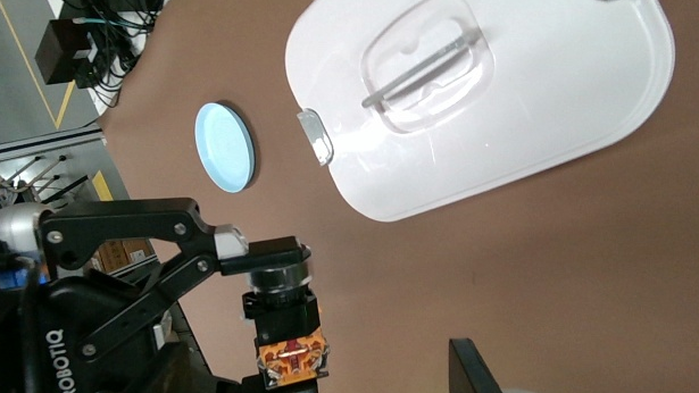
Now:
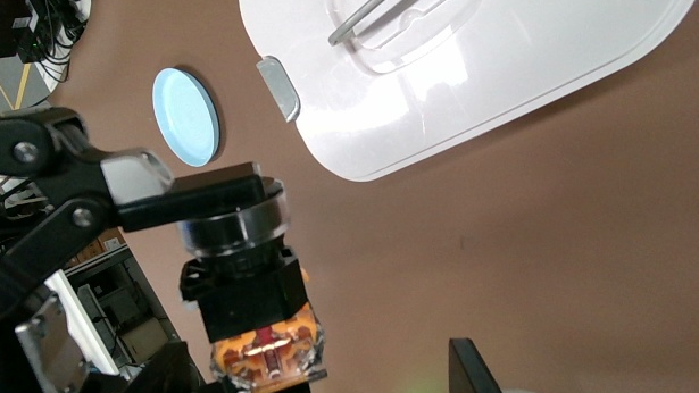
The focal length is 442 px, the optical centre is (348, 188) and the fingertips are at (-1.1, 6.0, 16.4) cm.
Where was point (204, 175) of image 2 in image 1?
[266, 243]
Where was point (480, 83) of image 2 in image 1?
[488, 148]
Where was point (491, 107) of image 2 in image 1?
[497, 168]
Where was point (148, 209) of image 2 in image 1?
[237, 263]
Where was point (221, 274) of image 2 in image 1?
[269, 304]
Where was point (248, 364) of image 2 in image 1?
[279, 362]
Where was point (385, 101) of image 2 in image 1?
[408, 156]
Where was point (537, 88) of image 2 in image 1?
[536, 155]
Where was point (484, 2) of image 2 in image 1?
[493, 83]
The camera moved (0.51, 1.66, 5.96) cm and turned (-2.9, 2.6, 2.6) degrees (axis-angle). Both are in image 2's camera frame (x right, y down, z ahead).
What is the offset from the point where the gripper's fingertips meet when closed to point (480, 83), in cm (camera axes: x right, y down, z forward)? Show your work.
In image 1: (488, 148)
Lens distortion: small
Without the rotation = (488, 148) rotated by (2.9, -2.6, -2.6) degrees = (465, 120)
Parallax in y = 120 - 83 = 37 px
Pixels from centre = 120 - 188 = -68 px
Depth = (focal length * move down - pixels from centre * move ahead) / parallax = (442 * 1.66 - (-68) * 5.96) / 37 = (733.72 - (-405.28)) / 37 = 1139 / 37 = 30.8 cm
Right of the camera = (x - centre x) * depth / focal length = (480 - 348) * 30.8 / 442 = 9.2 cm
Down from the camera = (y - centre y) * depth / focal length = (83 - 188) * 30.8 / 442 = -7.3 cm
From the fingertips = (right, down, depth) - fingertips = (9.2, -7.3, 30.8) - (-1.1, 6.0, 16.4) = (10.3, -13.3, 14.4) cm
Between the fingers? no
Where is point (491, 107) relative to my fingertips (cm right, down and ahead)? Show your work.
In image 1: (497, 168)
Lens distortion: small
Without the rotation = (497, 168) rotated by (2.9, -2.6, -2.6) degrees = (474, 140)
Parallax in y = 140 - 107 = 33 px
Pixels from centre = 140 - 188 = -48 px
Depth = (focal length * move down - pixels from centre * move ahead) / parallax = (442 * 1.66 - (-48) * 5.96) / 33 = (733.72 - (-286.08)) / 33 = 1019.8 / 33 = 30.9 cm
Right of the camera = (x - centre x) * depth / focal length = (491 - 348) * 30.9 / 442 = 10.0 cm
Down from the camera = (y - centre y) * depth / focal length = (107 - 188) * 30.9 / 442 = -5.7 cm
From the fingertips = (right, down, depth) - fingertips = (10.0, -5.7, 30.9) - (-1.1, 6.0, 16.4) = (11.1, -11.7, 14.5) cm
Between the fingers? no
